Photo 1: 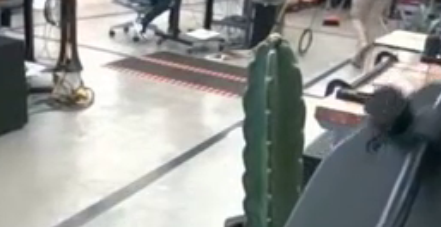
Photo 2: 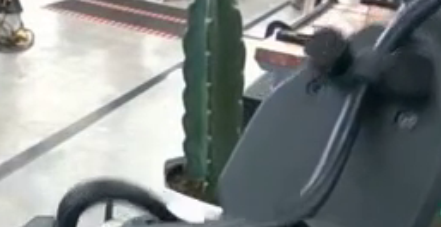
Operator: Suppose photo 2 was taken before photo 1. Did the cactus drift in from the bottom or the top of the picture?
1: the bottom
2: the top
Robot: 2
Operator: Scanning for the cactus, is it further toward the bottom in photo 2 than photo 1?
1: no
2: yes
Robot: 1
